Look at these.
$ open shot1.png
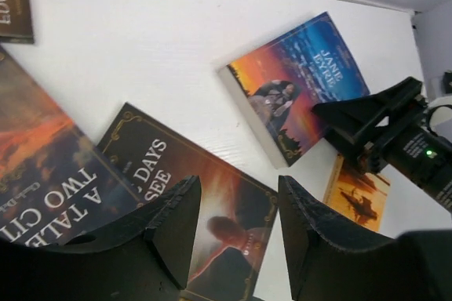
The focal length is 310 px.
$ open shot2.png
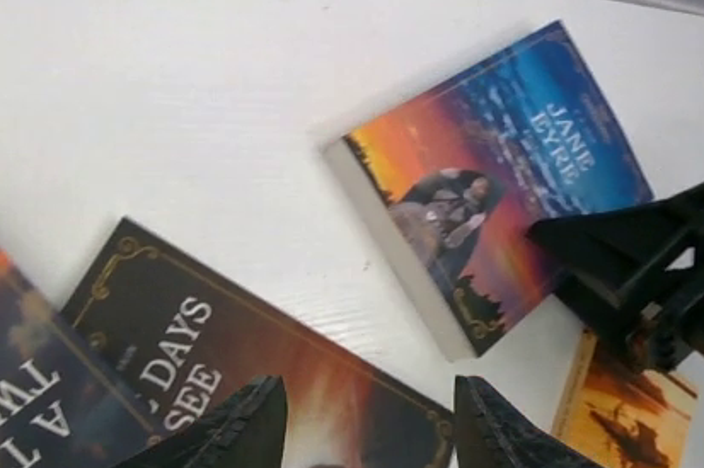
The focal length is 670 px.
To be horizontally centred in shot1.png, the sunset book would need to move left.
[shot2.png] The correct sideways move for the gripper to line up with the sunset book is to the right.
